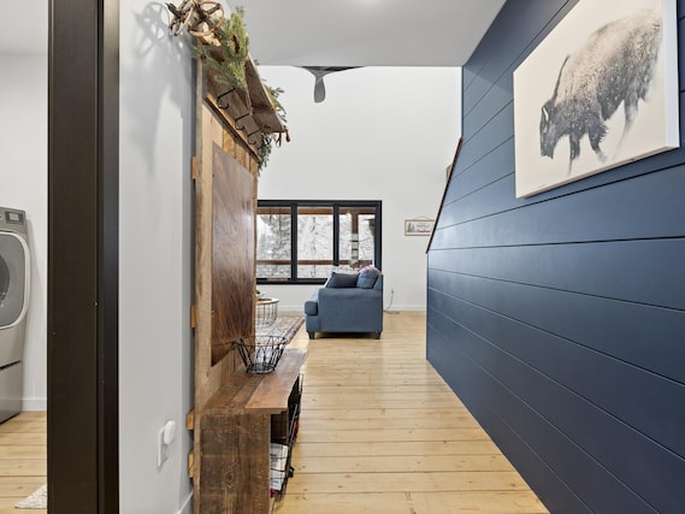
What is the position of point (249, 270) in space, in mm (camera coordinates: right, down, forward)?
(-522, 75, 2166)

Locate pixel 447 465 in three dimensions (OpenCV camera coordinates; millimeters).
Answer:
(535, 1062, 1946)

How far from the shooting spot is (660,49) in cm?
101

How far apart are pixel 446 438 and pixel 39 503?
1.96 meters

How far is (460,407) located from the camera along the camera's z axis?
8.72ft

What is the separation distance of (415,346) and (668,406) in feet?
11.7

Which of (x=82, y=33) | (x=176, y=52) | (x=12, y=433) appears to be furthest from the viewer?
(x=12, y=433)

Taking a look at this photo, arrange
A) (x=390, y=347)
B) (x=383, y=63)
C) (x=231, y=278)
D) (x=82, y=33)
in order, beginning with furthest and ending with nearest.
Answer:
(x=390, y=347), (x=383, y=63), (x=231, y=278), (x=82, y=33)

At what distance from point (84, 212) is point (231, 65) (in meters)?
0.74

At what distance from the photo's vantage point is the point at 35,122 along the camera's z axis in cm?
245

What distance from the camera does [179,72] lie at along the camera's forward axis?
137 cm

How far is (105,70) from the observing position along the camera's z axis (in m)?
0.94

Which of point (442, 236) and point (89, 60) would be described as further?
point (442, 236)

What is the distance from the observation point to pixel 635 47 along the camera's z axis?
110 centimetres

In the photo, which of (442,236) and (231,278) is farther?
(442,236)

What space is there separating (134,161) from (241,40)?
1.97ft

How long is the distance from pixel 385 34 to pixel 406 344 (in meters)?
3.29

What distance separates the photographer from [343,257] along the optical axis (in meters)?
7.63

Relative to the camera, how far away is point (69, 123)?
928 mm

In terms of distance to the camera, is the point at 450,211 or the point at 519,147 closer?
the point at 519,147

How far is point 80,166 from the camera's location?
0.93m

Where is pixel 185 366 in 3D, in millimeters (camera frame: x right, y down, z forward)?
(-587, 412, 1445)

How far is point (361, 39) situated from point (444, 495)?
2762 millimetres
